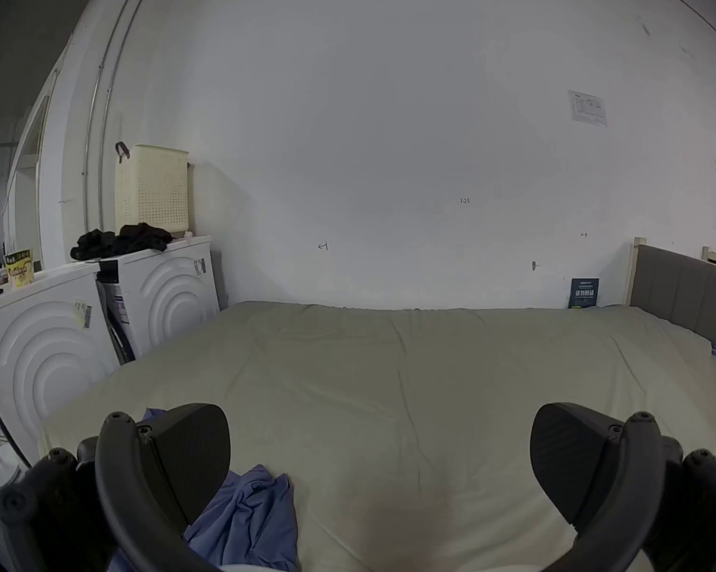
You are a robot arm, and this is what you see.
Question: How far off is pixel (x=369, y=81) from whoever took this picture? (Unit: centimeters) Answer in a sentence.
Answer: I'd say 99.6 cm.

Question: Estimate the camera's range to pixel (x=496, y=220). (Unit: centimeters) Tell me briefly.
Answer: About 104.6 cm.

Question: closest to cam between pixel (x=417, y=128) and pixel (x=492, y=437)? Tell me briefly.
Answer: Closer: pixel (x=492, y=437)

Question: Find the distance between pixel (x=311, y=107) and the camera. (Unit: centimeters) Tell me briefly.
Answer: About 108.7 cm from the camera.

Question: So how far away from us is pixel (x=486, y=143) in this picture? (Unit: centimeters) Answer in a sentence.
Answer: Pixel (x=486, y=143) sits about 96.5 cm away.

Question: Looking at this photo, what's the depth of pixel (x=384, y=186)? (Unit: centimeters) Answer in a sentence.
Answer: I'd estimate 112.1 cm.

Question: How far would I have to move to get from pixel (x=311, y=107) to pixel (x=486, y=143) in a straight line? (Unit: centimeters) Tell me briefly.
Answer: Close to 82.9 cm.

